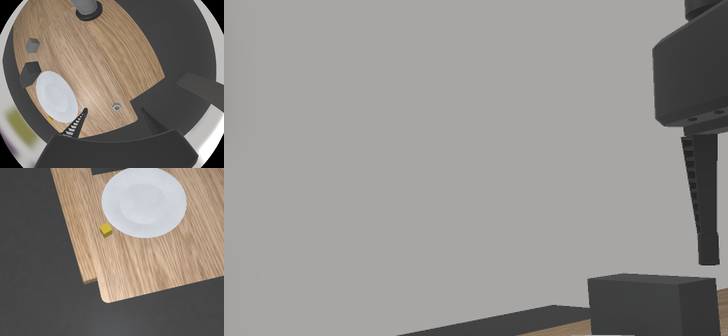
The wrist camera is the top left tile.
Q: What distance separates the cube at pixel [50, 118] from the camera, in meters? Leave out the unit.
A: 0.263
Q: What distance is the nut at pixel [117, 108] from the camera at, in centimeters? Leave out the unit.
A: 25.9
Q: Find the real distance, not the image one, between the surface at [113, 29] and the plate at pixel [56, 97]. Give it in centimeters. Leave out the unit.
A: 32.1
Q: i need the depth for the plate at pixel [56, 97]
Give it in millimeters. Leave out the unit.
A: 250
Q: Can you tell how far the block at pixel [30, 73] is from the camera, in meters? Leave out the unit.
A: 0.161
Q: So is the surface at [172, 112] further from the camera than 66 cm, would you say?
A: yes
